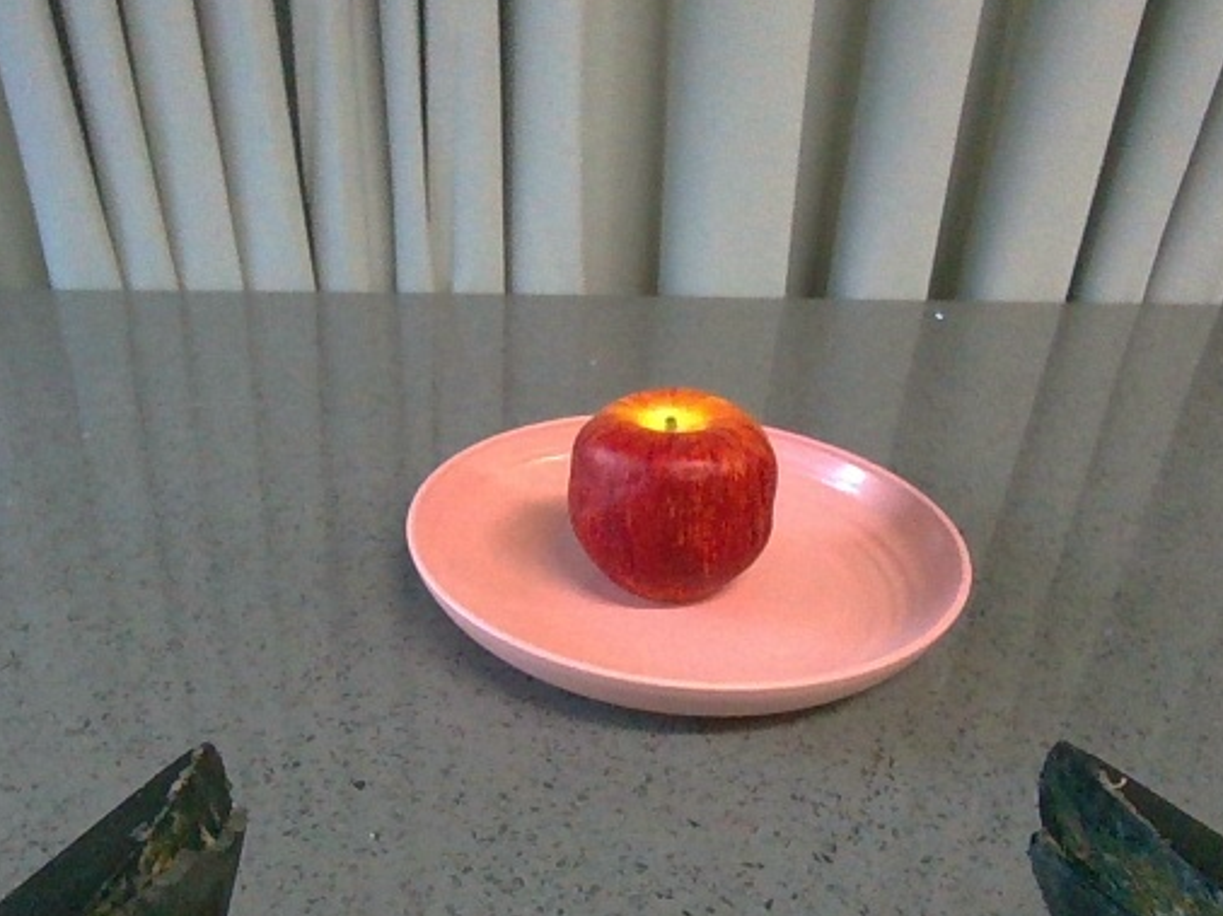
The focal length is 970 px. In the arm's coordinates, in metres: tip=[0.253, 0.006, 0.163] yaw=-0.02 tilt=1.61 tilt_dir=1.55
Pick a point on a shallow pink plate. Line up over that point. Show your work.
Shallow pink plate: pixel (856, 588)
Where the gripper would land: below the image
Offset right in the image ≈ 0.115 m
Offset up in the image ≈ 0.223 m
Image right, in the arm's axes = (cos(yaw), sin(yaw)) = (cos(-0.02), sin(-0.02)) = (1.000, -0.020)
Image up, in the arm's axes = (-sin(yaw), cos(yaw)) = (0.020, 1.000)
Move = offset right × image right + offset up × image up = 0.115 × (1.000, -0.020) + 0.223 × (0.020, 1.000) = (0.119, 0.221) m
Goal = tip + move = (0.253, 0.006) + (0.119, 0.221) = (0.372, 0.227) m
Length of the move = √(0.119² + 0.221²) = 0.251 m
Lined up before moving (within 0.02 m)? 0.251 ≥ 0.02, so no
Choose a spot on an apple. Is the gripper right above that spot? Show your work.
Apple: pixel (673, 470)
Where the gripper would land: below the image
Offset right in the image ≈ 0.039 m
Offset up in the image ≈ 0.200 m
Image right, in the arm's axes = (cos(yaw), sin(yaw)) = (cos(-0.02), sin(-0.02)) = (1.000, -0.020)
Image up, in the arm's axes = (-sin(yaw), cos(yaw)) = (0.020, 1.000)
Move = offset right × image right + offset up × image up = 0.039 × (1.000, -0.020) + 0.200 × (0.020, 1.000) = (0.043, 0.199) m
Goal = tip + move = (0.253, 0.006) + (0.043, 0.199) = (0.296, 0.205) m
Length of the move = √(0.043² + 0.199²) = 0.204 m
Lined up (within 0.02 m)? 0.204 ≥ 0.02, so no
